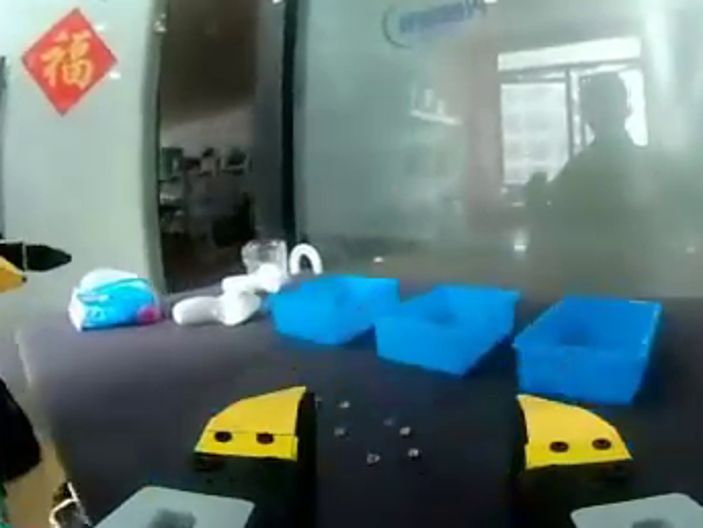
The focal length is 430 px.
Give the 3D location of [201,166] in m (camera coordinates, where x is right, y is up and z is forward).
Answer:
(-0.564, 0.340, 1.523)

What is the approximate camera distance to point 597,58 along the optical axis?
0.55 metres

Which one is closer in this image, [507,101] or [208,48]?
[507,101]

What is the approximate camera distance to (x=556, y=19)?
580mm

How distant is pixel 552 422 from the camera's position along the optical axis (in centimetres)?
8.8

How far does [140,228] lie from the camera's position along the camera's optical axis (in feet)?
5.52

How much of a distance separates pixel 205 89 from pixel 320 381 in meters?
1.31

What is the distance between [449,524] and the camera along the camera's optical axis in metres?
0.21

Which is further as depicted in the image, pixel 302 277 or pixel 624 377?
pixel 302 277

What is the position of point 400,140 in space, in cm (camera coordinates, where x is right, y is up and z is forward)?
(9.6, 24.6, 83.6)

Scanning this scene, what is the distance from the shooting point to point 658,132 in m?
0.52

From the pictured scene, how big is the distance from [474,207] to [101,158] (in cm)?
149.8

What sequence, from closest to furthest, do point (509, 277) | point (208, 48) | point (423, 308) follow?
point (423, 308), point (509, 277), point (208, 48)

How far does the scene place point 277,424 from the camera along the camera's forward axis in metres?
0.09

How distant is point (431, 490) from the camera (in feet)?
0.82

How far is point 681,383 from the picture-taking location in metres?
0.31

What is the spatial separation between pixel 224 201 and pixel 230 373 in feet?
3.74

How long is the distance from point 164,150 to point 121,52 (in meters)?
0.47

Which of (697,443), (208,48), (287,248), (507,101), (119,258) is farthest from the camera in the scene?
(119,258)

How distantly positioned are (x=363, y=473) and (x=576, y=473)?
23.4cm

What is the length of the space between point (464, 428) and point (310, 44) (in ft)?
3.09

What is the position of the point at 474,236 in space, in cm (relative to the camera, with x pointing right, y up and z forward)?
(22.3, 4.8, 76.9)

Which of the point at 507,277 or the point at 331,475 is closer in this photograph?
the point at 331,475
